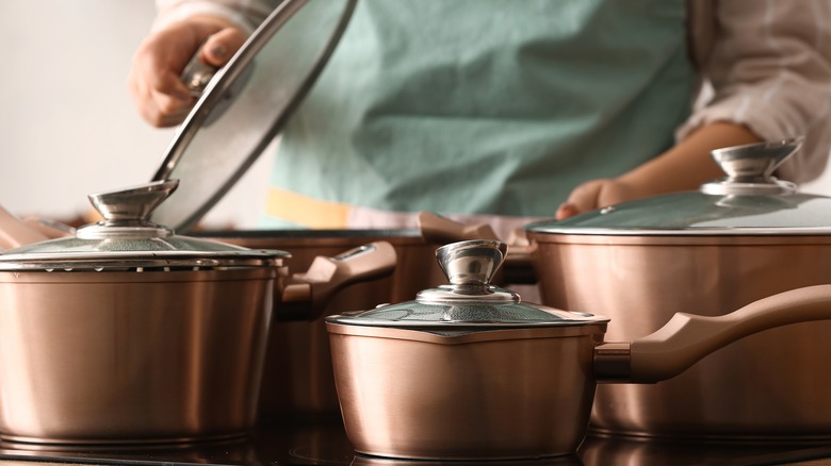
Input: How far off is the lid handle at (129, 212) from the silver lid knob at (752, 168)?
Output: about 40.1 cm
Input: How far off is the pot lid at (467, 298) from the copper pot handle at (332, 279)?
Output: about 16.5 cm
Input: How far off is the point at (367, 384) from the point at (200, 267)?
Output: about 12.9 cm
